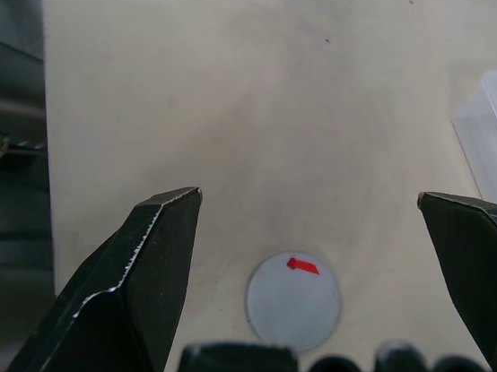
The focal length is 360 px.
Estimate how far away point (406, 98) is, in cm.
26.2
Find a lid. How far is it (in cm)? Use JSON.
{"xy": [293, 300], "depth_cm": 19.1}
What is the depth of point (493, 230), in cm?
7.1
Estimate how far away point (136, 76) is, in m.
0.227
